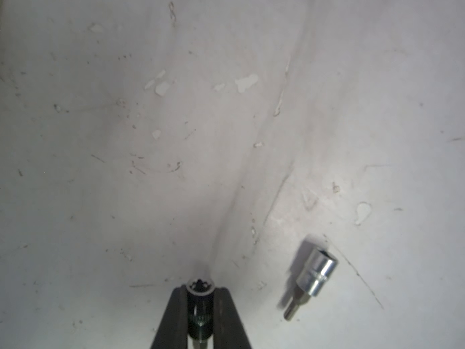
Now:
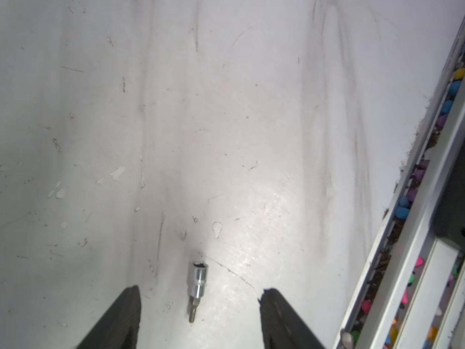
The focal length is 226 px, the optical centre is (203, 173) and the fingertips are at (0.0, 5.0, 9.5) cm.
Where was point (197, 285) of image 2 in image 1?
[314, 279]
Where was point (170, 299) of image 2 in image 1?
[265, 278]
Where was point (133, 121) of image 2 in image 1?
[293, 5]
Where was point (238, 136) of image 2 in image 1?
[454, 81]
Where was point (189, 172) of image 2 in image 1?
[351, 115]
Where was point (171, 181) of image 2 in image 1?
[320, 120]
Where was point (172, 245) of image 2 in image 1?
[291, 212]
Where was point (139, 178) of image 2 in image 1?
[275, 100]
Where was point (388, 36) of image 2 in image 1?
out of view
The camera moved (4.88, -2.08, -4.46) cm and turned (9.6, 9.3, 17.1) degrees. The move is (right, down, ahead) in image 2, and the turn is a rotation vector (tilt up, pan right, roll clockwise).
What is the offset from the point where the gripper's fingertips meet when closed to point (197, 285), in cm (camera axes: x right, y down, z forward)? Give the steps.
In image 1: (314, 279)
Lens distortion: small
Corrected for the turn = (314, 279) rotated by (-9.6, -9.3, -17.1) degrees = (310, 285)
Disparity in x = 310 - 197 = 113 px
Pixels from centre = 310 - 203 = 107 px
Depth = (focal length * move right - pixels from centre * move ahead) / disparity = (226 * 4.88 - 107 * (-4.46)) / 113 = (1102.88 - (-477.22)) / 113 = 1580.1 / 113 = 14.0 cm
Right of the camera: about -0.4 cm
Down from the camera: about 6.5 cm
Offset = (right, down, depth) - fingertips = (-0.4, 6.5, 14.0) - (0.0, 5.0, 9.5) = (-0.4, 1.5, 4.5) cm
Between the fingers? no
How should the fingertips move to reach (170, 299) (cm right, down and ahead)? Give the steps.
In image 1: (265, 278)
Lens distortion: small
Corrected for the turn = (265, 278) rotated by (-9.6, -9.3, -17.1) degrees = (266, 302)
Disparity in x = 266 - 170 = 96 px
Pixels from centre = 266 - 203 = 63 px
Depth = (focal length * move right - pixels from centre * move ahead) / disparity = (226 * 4.88 - 63 * (-4.46)) / 96 = (1102.88 - (-280.98)) / 96 = 1383.86 / 96 = 14.4 cm
Right of the camera: about -2.1 cm
Down from the camera: about 7.5 cm
Offset = (right, down, depth) - fingertips = (-2.1, 7.5, 14.4) - (0.0, 5.0, 9.5) = (-2.1, 2.5, 4.9) cm
Between the fingers? no
